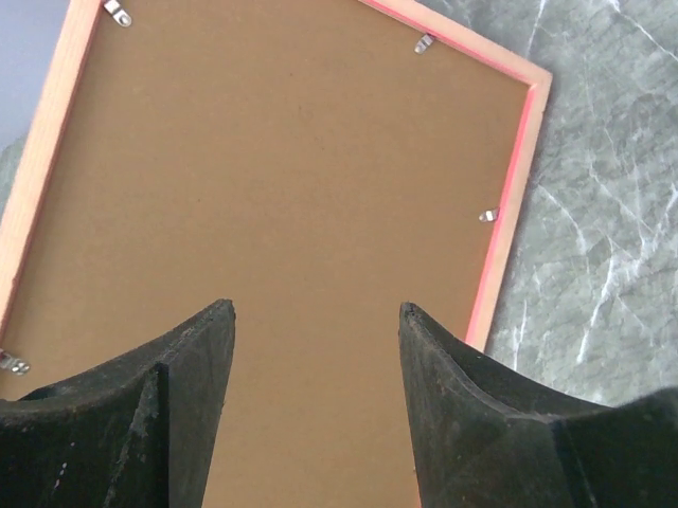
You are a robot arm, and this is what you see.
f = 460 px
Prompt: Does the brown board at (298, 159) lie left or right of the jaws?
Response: left

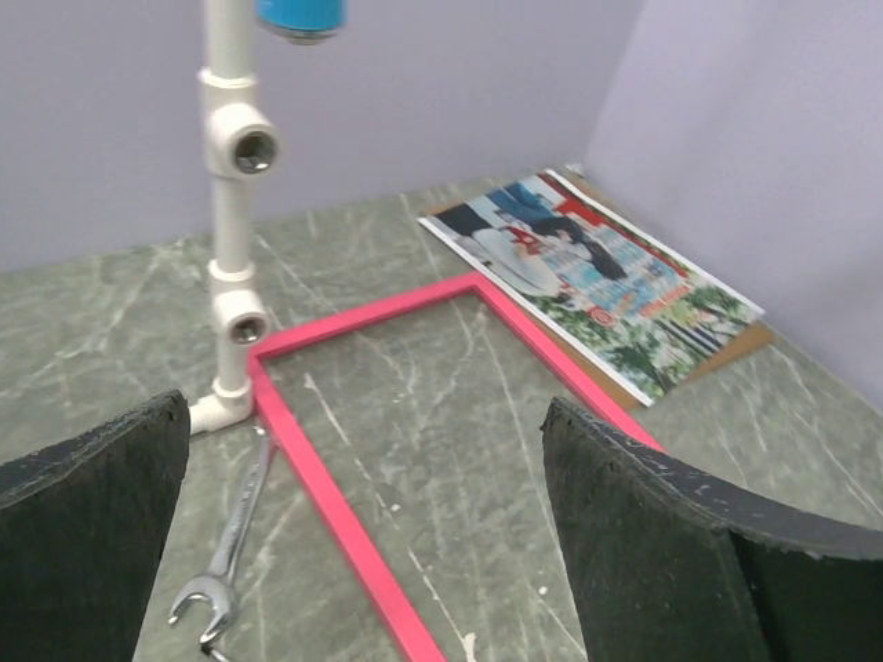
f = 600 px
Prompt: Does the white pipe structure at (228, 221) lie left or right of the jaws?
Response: left

